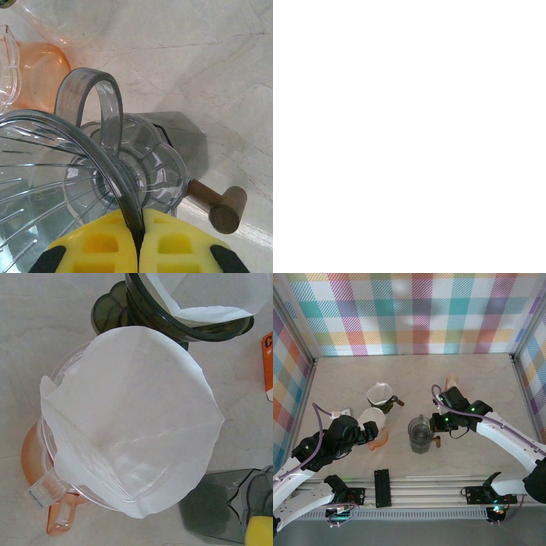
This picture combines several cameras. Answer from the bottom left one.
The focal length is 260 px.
What's the range from the camera to the coffee filter at (130, 415) in cm?
18.1 centimetres

The orange server at (31, 462), left or right of the fingertips, and how much in cm?
left by 8.7 centimetres

Work out how far left or right the coffee filter at (130, 415) is from the claw. Measure in cm.
right by 1.2 centimetres

Camera-to-orange server at (31, 462) range in cm?
27.6 centimetres

